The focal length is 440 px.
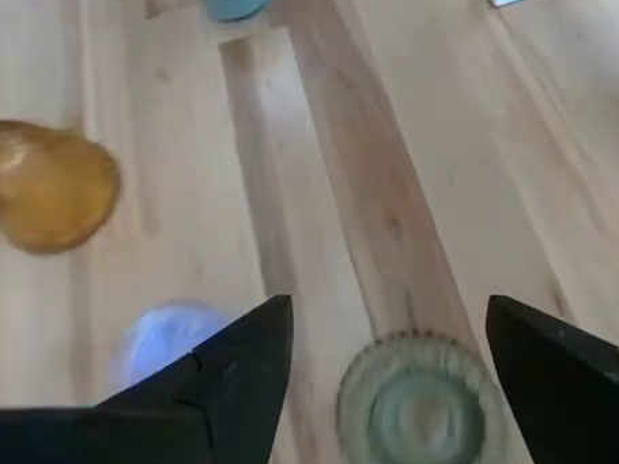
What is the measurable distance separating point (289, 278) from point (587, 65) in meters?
0.194

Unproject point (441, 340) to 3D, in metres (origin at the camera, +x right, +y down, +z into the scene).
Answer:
(0.059, 0.048, 0.189)

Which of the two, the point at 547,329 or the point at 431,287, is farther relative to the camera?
the point at 431,287

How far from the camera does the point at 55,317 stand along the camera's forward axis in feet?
0.769

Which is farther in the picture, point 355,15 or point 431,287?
point 355,15

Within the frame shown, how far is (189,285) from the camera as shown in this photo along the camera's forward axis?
0.225 m

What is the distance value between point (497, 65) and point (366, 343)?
0.545 feet

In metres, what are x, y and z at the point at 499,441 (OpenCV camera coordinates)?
(0.077, 0.085, 0.170)

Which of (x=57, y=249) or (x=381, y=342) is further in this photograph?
(x=57, y=249)

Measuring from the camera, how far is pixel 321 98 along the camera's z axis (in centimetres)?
25.0

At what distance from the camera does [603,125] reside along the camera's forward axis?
208 millimetres

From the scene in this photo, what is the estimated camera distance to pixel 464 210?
0.208m

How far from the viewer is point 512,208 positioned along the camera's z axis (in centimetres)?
20.3

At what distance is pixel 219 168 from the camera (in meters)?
0.247

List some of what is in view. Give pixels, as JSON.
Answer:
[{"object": "clear ribbed glass holder", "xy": [419, 412]}]

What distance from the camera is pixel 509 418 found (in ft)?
0.564

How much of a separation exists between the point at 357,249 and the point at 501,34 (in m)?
0.151

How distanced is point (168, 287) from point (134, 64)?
0.151 metres
